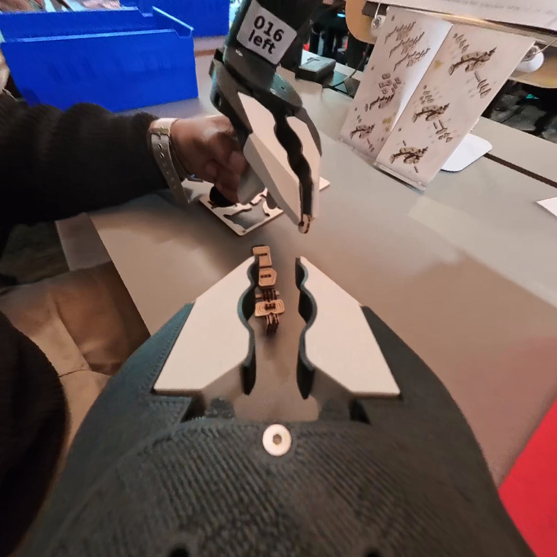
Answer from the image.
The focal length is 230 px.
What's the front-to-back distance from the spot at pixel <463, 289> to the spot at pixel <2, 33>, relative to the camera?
177 millimeters
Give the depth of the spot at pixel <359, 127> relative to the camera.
383 millimeters
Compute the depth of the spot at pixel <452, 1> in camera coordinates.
283 millimeters
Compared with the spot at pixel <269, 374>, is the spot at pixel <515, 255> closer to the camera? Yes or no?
No
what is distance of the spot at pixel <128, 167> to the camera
267 millimeters
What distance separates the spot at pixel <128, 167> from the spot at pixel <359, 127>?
348 millimeters
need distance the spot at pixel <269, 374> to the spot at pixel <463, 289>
220 millimeters
